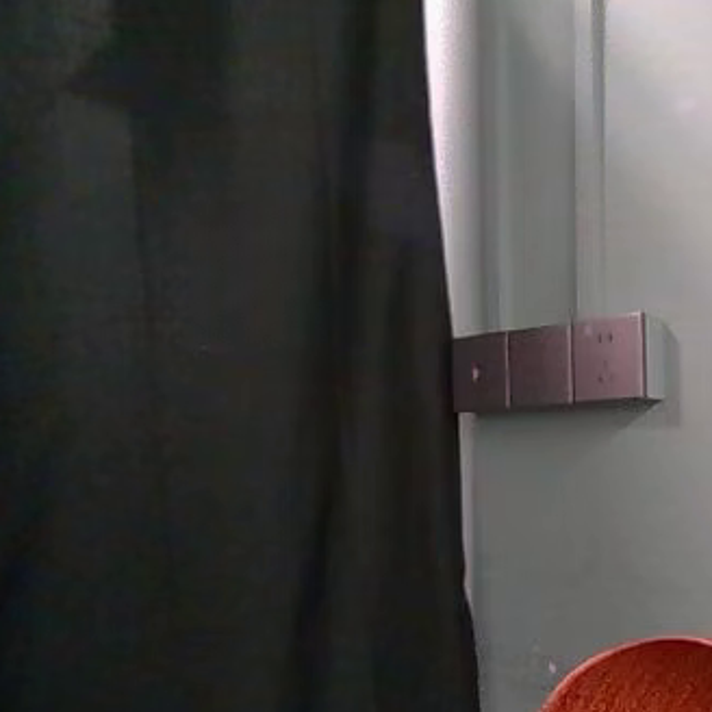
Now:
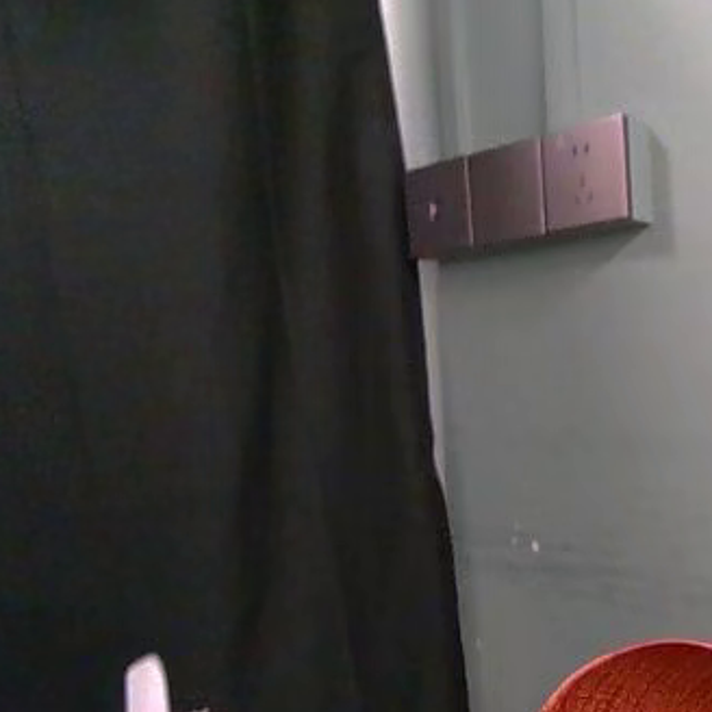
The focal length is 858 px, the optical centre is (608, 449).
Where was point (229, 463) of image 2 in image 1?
[288, 588]
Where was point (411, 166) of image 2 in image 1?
[458, 334]
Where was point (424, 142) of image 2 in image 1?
[470, 316]
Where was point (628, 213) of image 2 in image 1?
[643, 393]
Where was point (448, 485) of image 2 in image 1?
[475, 608]
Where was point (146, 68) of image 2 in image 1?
[246, 258]
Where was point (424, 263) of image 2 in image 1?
[464, 417]
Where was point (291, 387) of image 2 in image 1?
[346, 522]
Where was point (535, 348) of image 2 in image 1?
[558, 495]
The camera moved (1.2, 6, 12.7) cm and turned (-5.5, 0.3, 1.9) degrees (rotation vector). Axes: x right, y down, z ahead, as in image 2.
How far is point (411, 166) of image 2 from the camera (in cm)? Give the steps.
In image 1: (458, 334)
Lens distortion: small
Without the rotation = (458, 334) rotated by (5.5, -0.3, -1.9) degrees = (446, 254)
Parallax in y = 254 - 166 = 88 px
Pixels from centre = 254 - 449 = -195 px
Depth = (focal length * move down - pixels from centre * move ahead) / parallax = (858 * 6 - (-195) * 12.7) / 88 = (5148 - (-2476.5)) / 88 = 7624.5 / 88 = 86.6 cm
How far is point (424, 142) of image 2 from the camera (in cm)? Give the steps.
In image 1: (470, 316)
Lens distortion: small
Without the rotation = (470, 316) rotated by (5.5, -0.3, -1.9) degrees = (457, 235)
Parallax in y = 235 - 142 = 93 px
Pixels from centre = 235 - 449 = -214 px
Depth = (focal length * move down - pixels from centre * move ahead) / parallax = (858 * 6 - (-214) * 12.7) / 93 = (5148 - (-2717.8)) / 93 = 7865.8 / 93 = 84.6 cm
